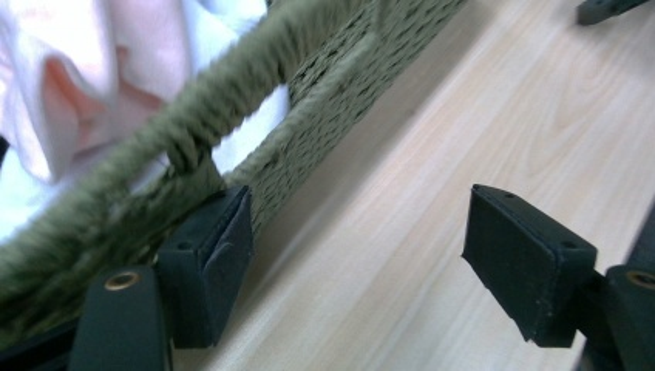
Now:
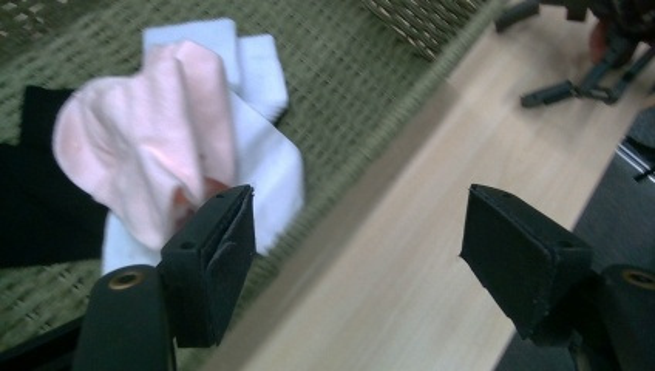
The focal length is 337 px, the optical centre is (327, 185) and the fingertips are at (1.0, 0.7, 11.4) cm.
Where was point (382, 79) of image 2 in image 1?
out of view
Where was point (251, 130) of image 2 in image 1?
[214, 45]
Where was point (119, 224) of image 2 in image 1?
[16, 158]
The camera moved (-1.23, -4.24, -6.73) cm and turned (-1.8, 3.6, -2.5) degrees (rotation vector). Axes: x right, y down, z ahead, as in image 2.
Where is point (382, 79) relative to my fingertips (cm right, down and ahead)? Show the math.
In image 1: out of view, so can't triangulate
Depth by eye ≈ 29.1 cm
Right of the camera = (x - centre x) · depth / focal length = (382 - 327) · 29.1 / 337 = 4.7 cm
Down from the camera = (y - centre y) · depth / focal length = (79 - 185) · 29.1 / 337 = -9.2 cm
Offset = (right, down, depth) - fingertips = (4.7, -9.2, 29.1) - (1.0, 0.7, 11.4) = (3.7, -9.9, 17.7) cm
Would the fingertips close on that exact spot? no
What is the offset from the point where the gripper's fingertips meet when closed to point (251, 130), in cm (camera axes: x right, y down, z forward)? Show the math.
In image 1: (214, 45)
Lens distortion: small
Corrected for the turn = (214, 45) rotated by (1.8, -3.6, 2.5) degrees = (195, 24)
Disparity in y = 24 - 130 = -106 px
Pixels from centre = 24 - 185 = -161 px
Depth = (focal length · move down - pixels from centre · move ahead) / disparity = (337 · (-4.24) - (-161) · (-6.73)) / (-106) = (-1428.88 - 1083.53) / (-106) = -2512.41 / (-106) = 23.7 cm
Right of the camera = (x - centre x) · depth / focal length = (251 - 327) · 23.7 / 337 = -5.3 cm
Down from the camera = (y - centre y) · depth / focal length = (130 - 185) · 23.7 / 337 = -3.9 cm
Offset = (right, down, depth) - fingertips = (-5.3, -3.9, 23.7) - (1.0, 0.7, 11.4) = (-6.3, -4.6, 12.3) cm
Would the fingertips close on that exact spot? no
